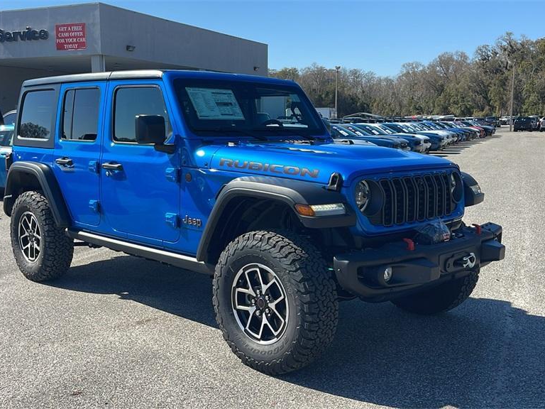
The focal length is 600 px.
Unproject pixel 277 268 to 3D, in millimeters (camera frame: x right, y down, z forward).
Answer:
(28, 392, 3655)

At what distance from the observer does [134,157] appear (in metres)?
4.75

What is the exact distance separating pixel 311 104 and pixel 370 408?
3125mm

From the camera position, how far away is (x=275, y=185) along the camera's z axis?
371 cm

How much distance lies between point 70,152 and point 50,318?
1498 millimetres

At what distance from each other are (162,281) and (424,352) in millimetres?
2793

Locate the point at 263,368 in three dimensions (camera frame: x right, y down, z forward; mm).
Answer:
(-56, 1043, 3796)

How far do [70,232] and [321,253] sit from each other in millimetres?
2721

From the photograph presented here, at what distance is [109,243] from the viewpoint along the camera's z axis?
509 centimetres

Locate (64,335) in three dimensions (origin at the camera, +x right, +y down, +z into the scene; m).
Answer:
(-1.56, 0.98, 4.47)

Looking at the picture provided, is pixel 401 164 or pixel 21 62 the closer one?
pixel 401 164

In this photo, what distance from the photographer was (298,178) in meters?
3.82

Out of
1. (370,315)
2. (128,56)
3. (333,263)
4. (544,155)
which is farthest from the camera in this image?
(128,56)

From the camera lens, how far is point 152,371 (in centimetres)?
386

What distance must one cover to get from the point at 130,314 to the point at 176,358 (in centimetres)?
107

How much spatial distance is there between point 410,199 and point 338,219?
727 millimetres

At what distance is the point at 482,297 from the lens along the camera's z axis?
5.49 metres

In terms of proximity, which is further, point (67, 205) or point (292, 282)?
point (67, 205)

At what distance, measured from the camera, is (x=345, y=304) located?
5.29 meters

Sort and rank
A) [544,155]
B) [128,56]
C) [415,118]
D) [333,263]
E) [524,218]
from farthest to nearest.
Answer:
[415,118] → [128,56] → [544,155] → [524,218] → [333,263]

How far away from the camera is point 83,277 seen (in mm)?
6104

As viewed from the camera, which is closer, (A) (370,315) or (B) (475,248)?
(B) (475,248)

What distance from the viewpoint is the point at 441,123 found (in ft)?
125
